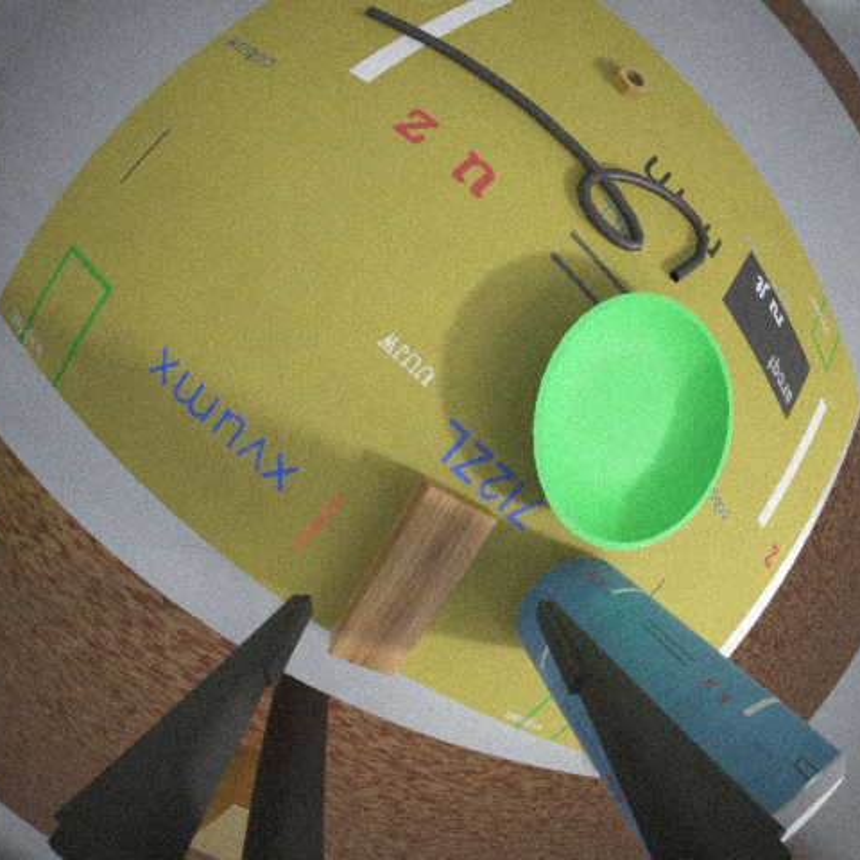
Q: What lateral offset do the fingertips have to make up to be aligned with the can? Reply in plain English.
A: 6.6 cm to the right to line up with the can.
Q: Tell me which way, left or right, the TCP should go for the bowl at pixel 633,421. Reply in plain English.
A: That's right.
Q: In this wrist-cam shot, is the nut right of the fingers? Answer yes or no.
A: Yes
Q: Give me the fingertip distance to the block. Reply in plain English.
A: Close to 2.2 cm.
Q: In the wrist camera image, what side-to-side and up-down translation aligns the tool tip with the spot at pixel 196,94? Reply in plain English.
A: 9.4 cm to the left and 18.9 cm up, then it's aligned.
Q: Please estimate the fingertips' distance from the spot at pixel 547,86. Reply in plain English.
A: Something like 20.8 cm.
